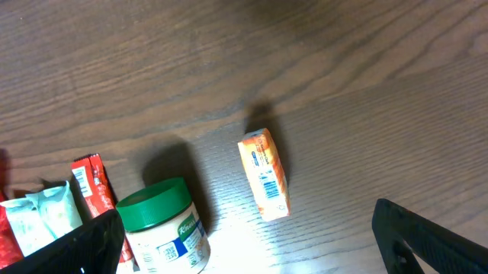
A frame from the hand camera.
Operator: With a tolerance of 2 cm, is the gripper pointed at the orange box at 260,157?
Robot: No
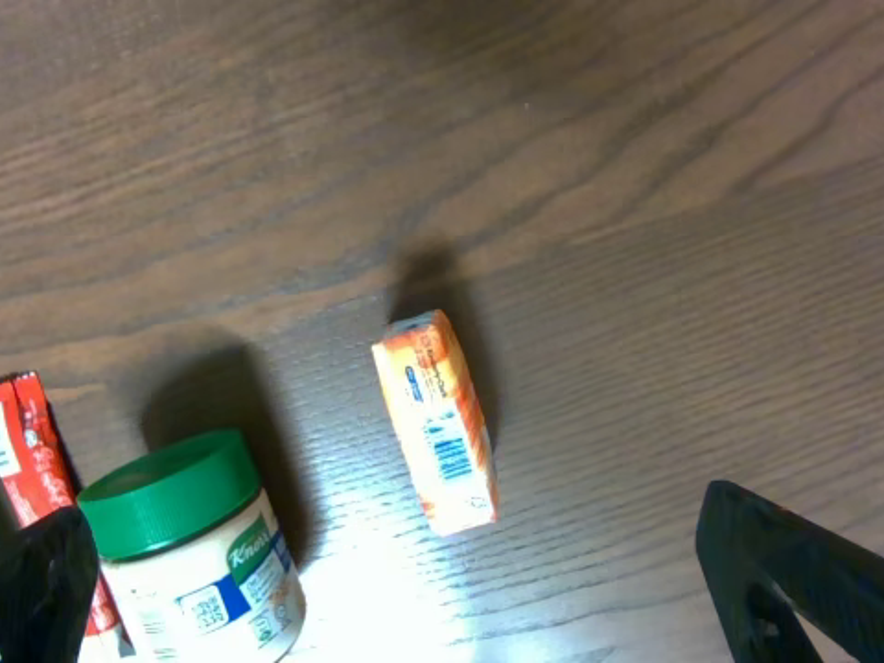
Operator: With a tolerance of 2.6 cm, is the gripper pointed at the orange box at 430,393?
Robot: No
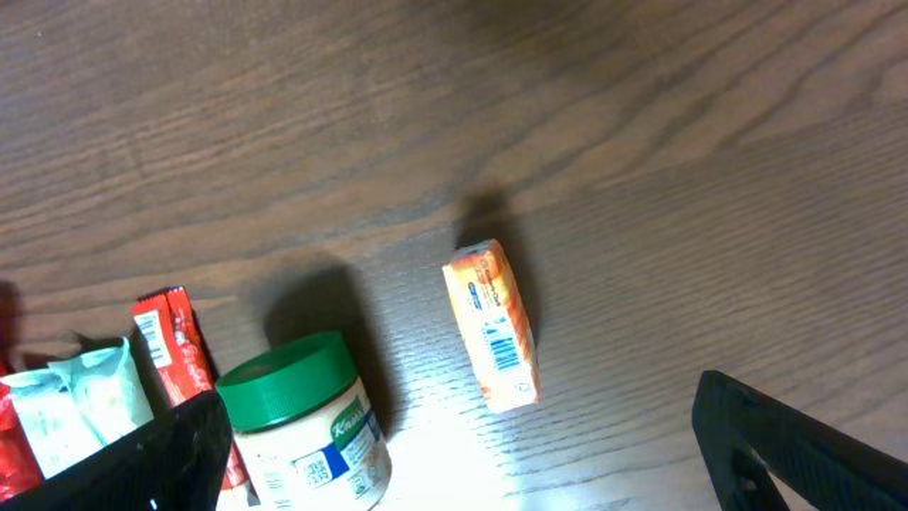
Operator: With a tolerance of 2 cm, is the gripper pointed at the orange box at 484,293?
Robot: No
